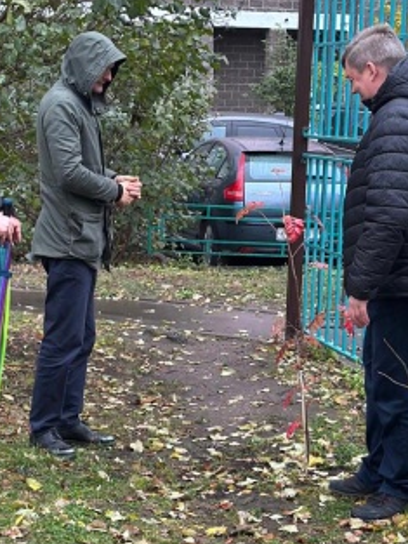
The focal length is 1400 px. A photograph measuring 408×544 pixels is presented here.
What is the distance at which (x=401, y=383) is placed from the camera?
5.67 metres

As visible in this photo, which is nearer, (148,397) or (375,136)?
(375,136)

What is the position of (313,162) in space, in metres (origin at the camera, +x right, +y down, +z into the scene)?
(0.73, -0.73, 9.42)

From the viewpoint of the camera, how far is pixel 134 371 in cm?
889

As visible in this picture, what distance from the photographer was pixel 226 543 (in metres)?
5.52

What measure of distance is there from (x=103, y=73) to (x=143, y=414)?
212 cm

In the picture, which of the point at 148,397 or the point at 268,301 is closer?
the point at 148,397

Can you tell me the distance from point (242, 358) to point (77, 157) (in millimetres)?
3329

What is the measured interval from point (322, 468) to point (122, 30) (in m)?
3.18

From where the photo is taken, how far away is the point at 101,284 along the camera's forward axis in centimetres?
1298

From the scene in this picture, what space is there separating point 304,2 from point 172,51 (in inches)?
49.3

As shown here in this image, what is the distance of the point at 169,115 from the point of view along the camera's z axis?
13210 mm

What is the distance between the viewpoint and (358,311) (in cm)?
557

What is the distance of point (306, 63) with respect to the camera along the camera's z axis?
31.2ft

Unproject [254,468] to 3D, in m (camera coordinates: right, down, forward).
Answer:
(0.24, 0.93, 6.60)

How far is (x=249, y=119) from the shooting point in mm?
17466

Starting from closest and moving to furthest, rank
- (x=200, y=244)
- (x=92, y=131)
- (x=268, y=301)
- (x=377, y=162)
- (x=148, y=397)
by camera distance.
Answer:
1. (x=377, y=162)
2. (x=92, y=131)
3. (x=148, y=397)
4. (x=268, y=301)
5. (x=200, y=244)

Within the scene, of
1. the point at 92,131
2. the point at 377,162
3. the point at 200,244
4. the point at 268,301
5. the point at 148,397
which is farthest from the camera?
the point at 200,244

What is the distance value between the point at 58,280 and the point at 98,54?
1.04 m

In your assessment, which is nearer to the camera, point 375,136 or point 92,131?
point 375,136

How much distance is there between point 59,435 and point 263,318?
183 inches

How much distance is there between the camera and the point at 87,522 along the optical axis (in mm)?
5643

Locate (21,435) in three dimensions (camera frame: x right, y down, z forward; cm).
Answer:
(-91, 81, 696)
